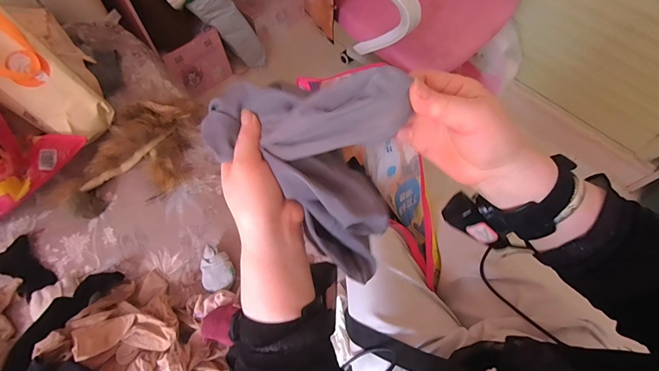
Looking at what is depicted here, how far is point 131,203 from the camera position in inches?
26.31

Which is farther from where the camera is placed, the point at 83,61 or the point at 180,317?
the point at 83,61

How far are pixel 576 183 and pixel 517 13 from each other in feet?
3.400

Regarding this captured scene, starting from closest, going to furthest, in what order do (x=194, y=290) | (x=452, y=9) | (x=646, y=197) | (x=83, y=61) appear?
(x=194, y=290), (x=83, y=61), (x=452, y=9), (x=646, y=197)

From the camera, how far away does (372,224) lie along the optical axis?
30.5 centimetres

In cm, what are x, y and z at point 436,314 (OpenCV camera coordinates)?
(16.3, 19.7, 48.6)

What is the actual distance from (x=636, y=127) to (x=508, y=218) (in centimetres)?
107.5

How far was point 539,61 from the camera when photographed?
1066 mm

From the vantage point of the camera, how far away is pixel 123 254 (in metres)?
0.629

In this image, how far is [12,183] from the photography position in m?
0.563

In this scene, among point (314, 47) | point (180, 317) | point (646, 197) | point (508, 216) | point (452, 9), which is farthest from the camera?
point (314, 47)

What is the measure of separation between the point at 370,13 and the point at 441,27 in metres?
0.191

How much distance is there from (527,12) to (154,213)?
3.996 feet

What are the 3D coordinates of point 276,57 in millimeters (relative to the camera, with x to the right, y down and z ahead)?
(-258, -619, 1549)

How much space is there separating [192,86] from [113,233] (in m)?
0.815

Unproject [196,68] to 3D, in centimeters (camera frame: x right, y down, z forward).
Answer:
(-51.7, -45.6, 124.1)

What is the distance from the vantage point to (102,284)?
57.9 cm

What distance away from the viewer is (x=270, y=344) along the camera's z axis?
24.6 cm

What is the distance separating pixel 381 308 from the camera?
48.5 centimetres

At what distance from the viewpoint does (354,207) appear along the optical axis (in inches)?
10.83

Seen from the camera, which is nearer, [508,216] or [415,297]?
[508,216]

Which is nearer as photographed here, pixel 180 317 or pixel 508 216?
pixel 508 216

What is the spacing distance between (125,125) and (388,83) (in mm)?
641
